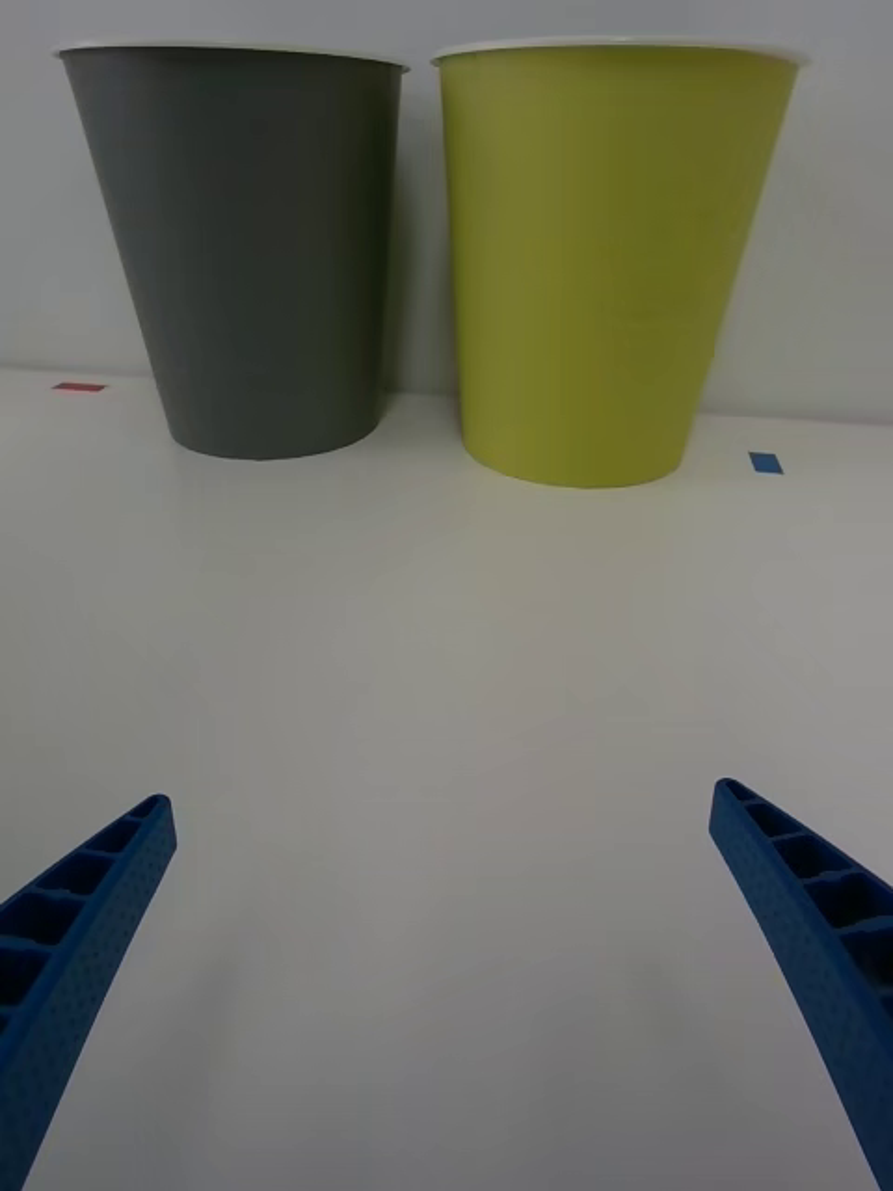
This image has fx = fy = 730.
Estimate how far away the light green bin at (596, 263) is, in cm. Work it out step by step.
Real size ≈ 23.2 cm
Edge pixels: (617, 45), (617, 486)
Apparent size = 486 - 45 = 441 px
Depth = focal length · real size / apparent size = 730 · 23.2 / 441 = 38.4 cm
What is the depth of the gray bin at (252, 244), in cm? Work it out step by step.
Real size ≈ 23.3 cm
Edge pixels: (206, 453), (232, 48)
Apparent size = √((232 - 206)² + (453 - 48)²) = 406 px
Depth = focal length · real size / apparent size = 730 · 23.3 / 406 = 41.9 cm
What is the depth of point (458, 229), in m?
0.437
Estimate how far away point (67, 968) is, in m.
0.101
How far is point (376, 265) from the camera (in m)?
0.481
